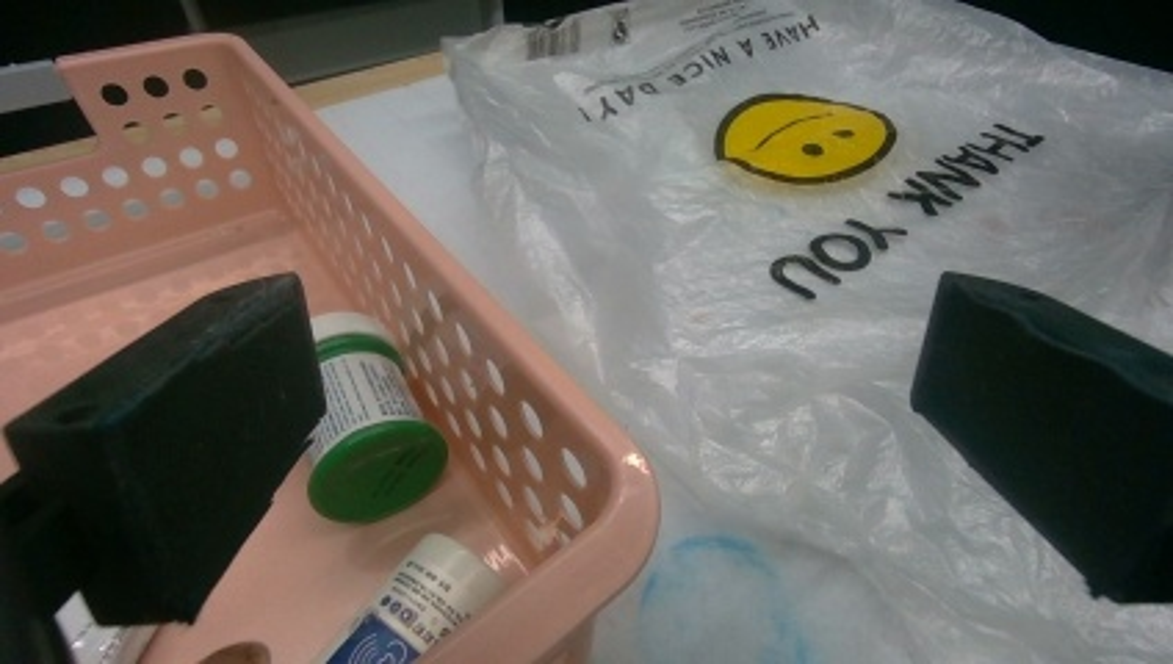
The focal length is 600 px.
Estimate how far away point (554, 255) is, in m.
0.276
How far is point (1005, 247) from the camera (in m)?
0.282
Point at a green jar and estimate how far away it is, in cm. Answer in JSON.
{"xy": [377, 452], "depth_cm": 16.3}
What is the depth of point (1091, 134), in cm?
35.9
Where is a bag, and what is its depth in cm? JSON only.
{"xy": [764, 159], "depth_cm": 33.6}
